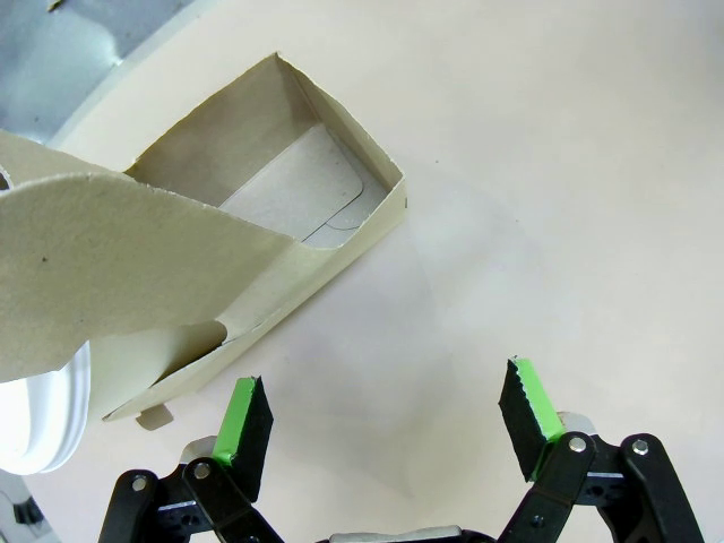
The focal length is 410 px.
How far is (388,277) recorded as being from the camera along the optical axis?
0.786ft

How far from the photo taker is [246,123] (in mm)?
202

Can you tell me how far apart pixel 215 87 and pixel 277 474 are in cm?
27.1

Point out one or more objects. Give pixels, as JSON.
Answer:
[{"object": "carrier", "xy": [341, 244]}]

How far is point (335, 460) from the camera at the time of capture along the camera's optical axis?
23.9cm

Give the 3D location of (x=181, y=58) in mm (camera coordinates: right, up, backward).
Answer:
(-141, 172, -269)

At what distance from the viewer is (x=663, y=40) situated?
8.53 inches

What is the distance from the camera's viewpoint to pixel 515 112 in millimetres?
233

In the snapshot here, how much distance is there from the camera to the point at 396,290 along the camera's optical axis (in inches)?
9.40

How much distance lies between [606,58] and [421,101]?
0.144 m

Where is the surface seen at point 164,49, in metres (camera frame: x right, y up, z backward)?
(-0.161, 0.186, -0.272)

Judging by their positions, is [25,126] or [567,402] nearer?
[567,402]

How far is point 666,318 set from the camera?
0.212 meters

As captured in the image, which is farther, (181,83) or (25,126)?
(25,126)

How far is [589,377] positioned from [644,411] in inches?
2.00

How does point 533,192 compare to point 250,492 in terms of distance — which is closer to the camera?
point 250,492

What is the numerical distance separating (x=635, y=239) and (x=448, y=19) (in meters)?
0.192

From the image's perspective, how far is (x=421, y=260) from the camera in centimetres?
23.7
